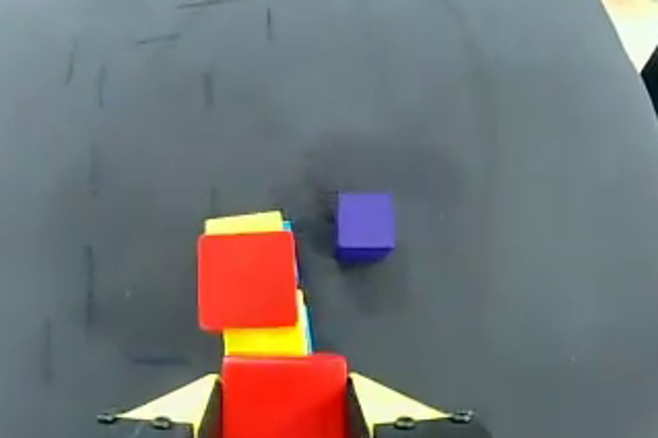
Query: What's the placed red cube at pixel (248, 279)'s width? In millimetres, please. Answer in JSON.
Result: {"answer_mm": 30}
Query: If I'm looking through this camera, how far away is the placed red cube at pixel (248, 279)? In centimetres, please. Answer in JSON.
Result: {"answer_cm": 13.1}
